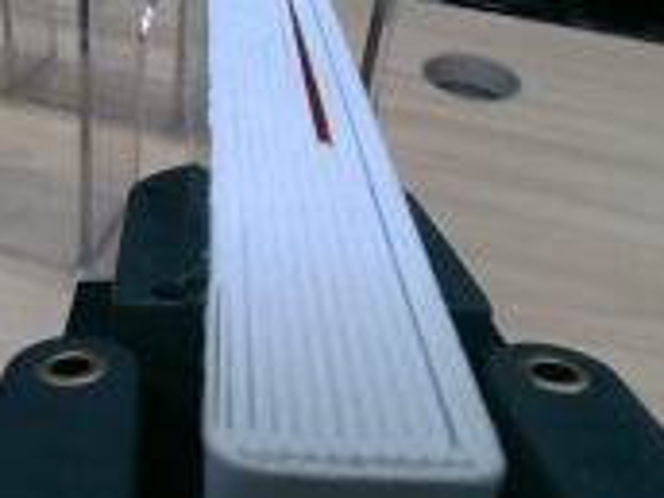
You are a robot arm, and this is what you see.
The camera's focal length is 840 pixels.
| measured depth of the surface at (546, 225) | 34.9 cm |
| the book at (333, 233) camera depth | 7.6 cm |
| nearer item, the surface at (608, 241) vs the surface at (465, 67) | the surface at (608, 241) |
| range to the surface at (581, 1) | 190.2 cm |
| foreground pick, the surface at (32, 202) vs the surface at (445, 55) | the surface at (32, 202) |
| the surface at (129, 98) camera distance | 27.5 cm |
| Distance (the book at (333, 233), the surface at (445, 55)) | 39.8 cm |
